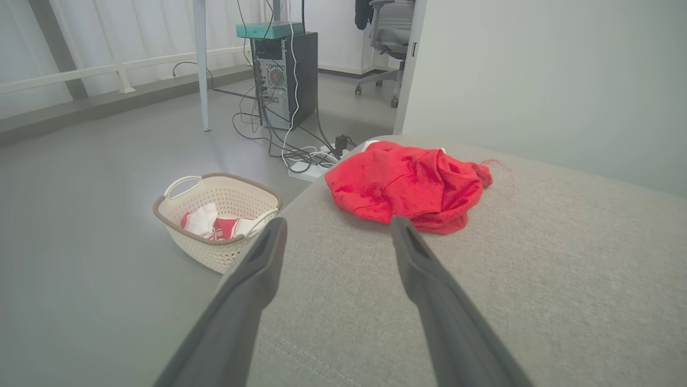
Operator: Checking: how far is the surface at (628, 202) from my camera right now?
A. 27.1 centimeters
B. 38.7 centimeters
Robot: B
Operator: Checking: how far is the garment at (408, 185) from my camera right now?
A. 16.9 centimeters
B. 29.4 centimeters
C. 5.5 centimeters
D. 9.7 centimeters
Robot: B
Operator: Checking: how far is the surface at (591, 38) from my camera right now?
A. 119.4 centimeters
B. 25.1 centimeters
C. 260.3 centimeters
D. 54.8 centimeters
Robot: D
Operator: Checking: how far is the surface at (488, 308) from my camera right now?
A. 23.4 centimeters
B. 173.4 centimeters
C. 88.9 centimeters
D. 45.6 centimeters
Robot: A
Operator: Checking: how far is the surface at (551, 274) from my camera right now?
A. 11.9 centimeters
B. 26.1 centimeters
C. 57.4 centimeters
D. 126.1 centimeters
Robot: B
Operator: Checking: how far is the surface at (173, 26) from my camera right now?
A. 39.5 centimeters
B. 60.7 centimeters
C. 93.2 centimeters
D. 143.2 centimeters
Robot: D
